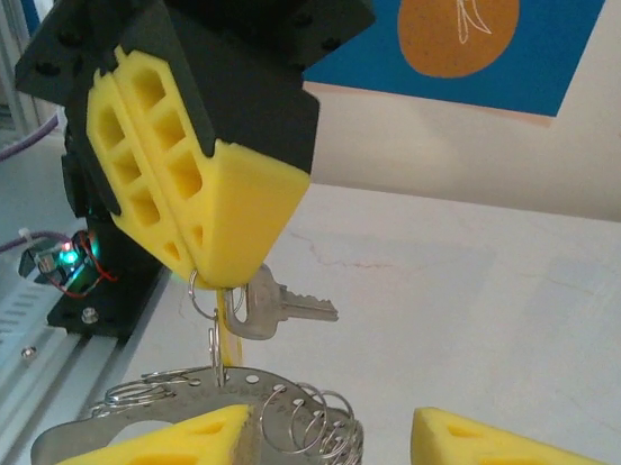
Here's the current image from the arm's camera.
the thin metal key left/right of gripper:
Left
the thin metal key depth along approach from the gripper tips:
4.7 centimetres
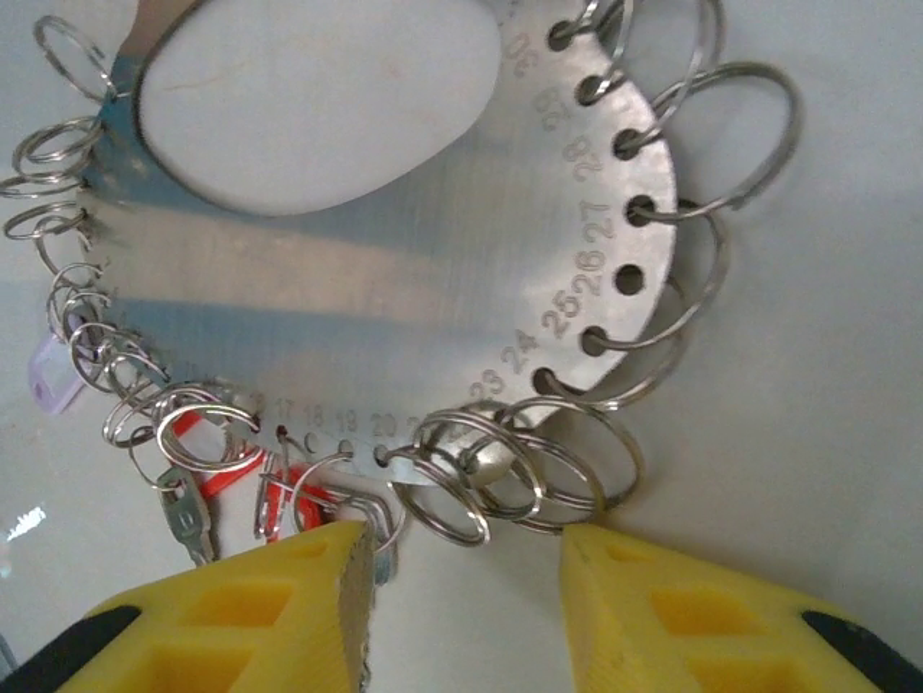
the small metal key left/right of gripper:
Left
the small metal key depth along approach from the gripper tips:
4.5 centimetres
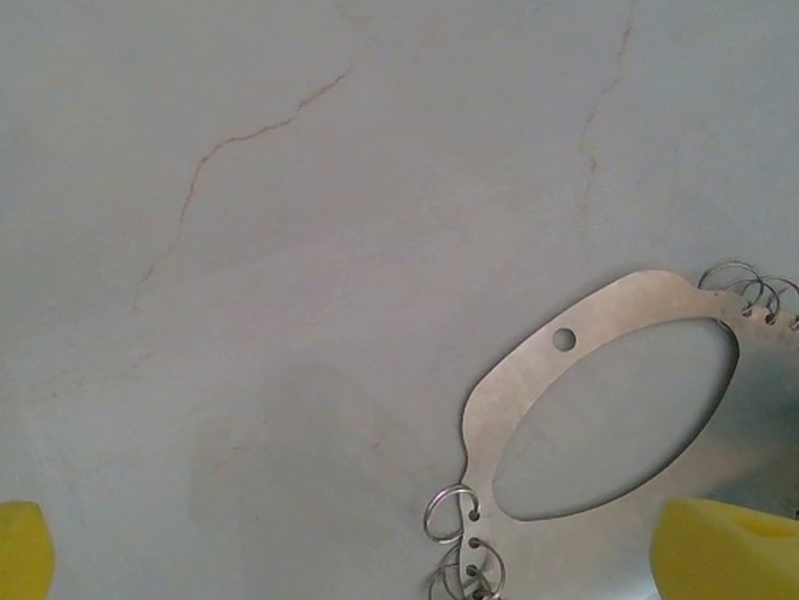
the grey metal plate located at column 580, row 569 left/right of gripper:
Right
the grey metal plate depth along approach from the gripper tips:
9.4 centimetres
